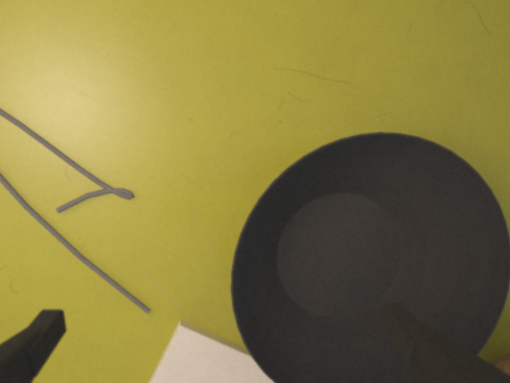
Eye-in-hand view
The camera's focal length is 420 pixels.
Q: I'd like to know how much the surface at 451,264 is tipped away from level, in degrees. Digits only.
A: 56
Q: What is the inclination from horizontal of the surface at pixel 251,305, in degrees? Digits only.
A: 59
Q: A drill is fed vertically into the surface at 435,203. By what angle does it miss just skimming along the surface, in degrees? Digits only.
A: 34
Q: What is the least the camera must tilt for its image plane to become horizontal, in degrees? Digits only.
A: 9
